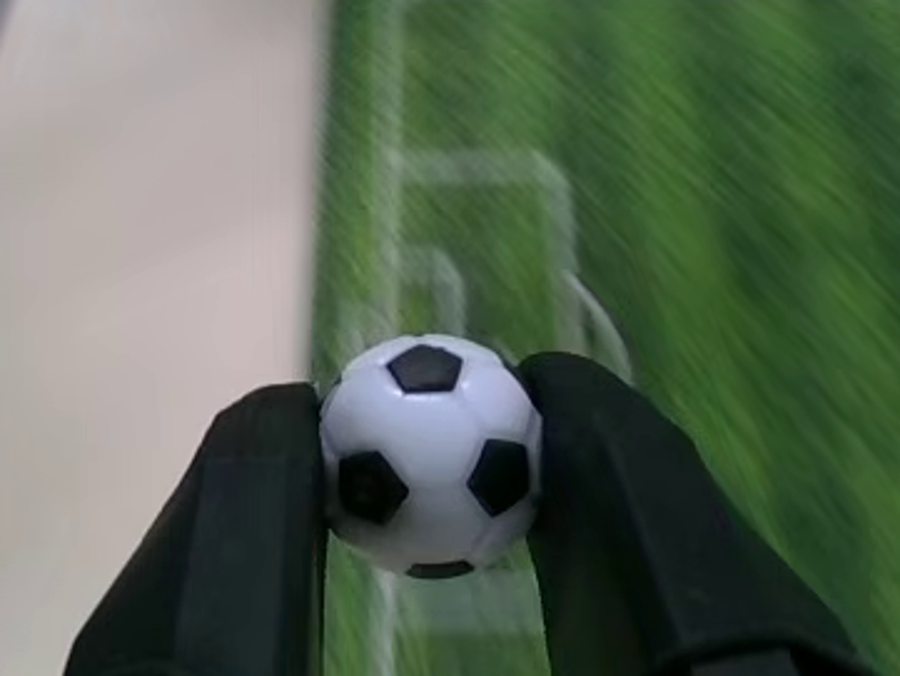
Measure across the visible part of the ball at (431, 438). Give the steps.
Actual size ≈ 2.2 cm
Endpoints: (431, 335), (431, 577)
Apparent size = 577 − 335 = 242 px
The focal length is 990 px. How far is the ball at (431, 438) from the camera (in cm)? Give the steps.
Distance from the camera = focal length × actual size ÷ apparent size = 990 × 2.2 ÷ 242 = 9.0 cm
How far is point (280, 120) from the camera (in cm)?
19.3
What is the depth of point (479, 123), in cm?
19.0
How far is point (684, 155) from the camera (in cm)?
18.1
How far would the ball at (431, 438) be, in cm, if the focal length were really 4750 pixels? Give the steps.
Distance from the camera = focal length × actual size ÷ apparent size = 4750 × 2.2 ÷ 242 = 43.2 cm
